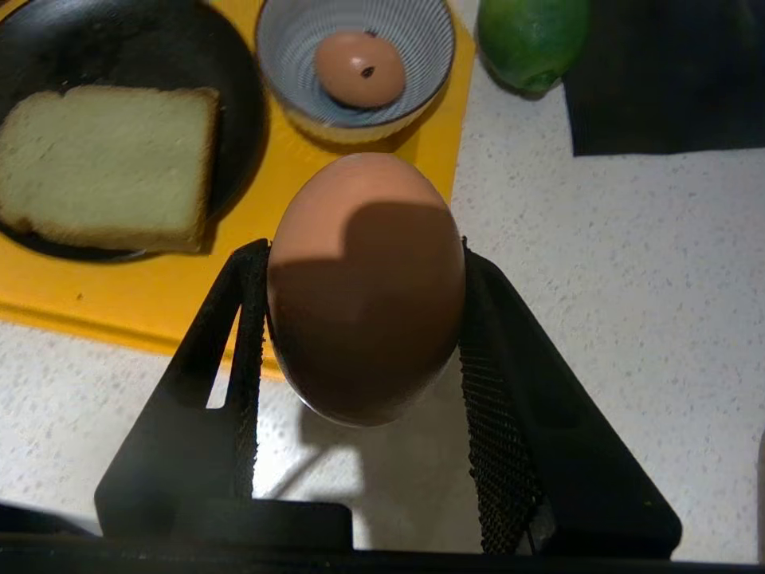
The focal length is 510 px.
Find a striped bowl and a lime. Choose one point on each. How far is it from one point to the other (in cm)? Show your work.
Striped bowl: pixel (298, 22), depth ≈ 30.9 cm
Lime: pixel (531, 30), depth ≈ 30.9 cm
Offset across the image ≈ 14.2 cm
Depth offset = 30.9 - 30.9 = 0.0 cm
Distance = √(offset across the image² + depth offset²) = √(14.2² + 0.0²) = 14.2 cm
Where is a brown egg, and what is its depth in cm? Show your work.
Location: (358, 66)
Edges: (315, 69), (403, 69)
Size in the image = 403 - 315 = 88 px
True size ≈ 5.3 cm
Depth = focal length × true size / size in the image = 510 × 5.3 / 88 = 30.7 cm
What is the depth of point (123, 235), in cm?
29.7
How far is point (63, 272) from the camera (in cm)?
32.6
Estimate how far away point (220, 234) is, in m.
0.331
